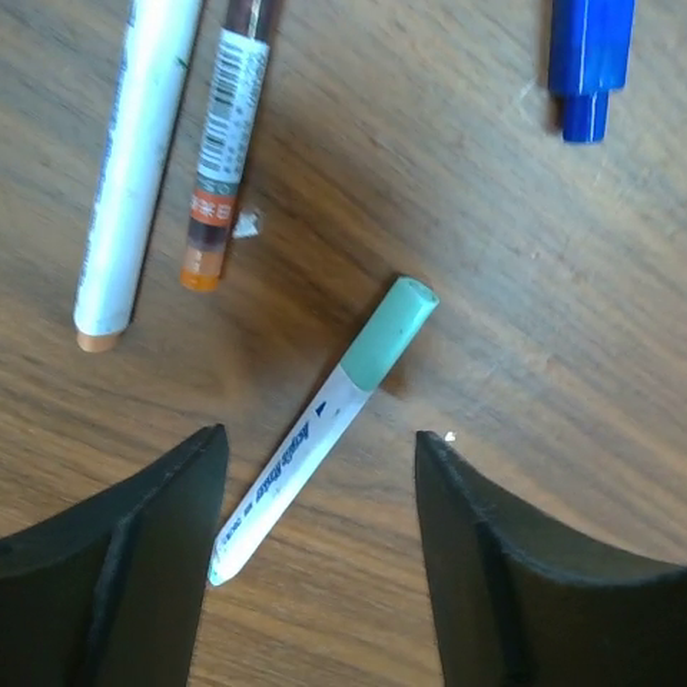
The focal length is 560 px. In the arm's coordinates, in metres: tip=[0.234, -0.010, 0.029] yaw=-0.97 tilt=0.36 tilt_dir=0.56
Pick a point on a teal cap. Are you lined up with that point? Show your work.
Teal cap: pixel (401, 318)
Spot straight below the gripper: (319, 418)
Gap right in the picture: about 0.021 m
Gap up in the picture: about 0.032 m
Picture right, in the arm's axes = (cos(yaw), sin(yaw)) = (cos(-0.97), sin(-0.97)) = (0.565, -0.825)
Picture up, in the arm's axes = (-sin(yaw), cos(yaw)) = (0.825, 0.565)
Move = gap right * picture right + gap up * picture up = 0.021 * (0.565, -0.825) + 0.032 * (0.825, 0.565) = (0.038, 0.001) m
Goal = tip + move = (0.234, -0.010) + (0.038, 0.001) = (0.272, -0.009) m
Distance to move = sqrt(0.038^2 + 0.001^2) = 0.038 m
Lined up (within 0.02 m)? 0.038 >= 0.02, so no
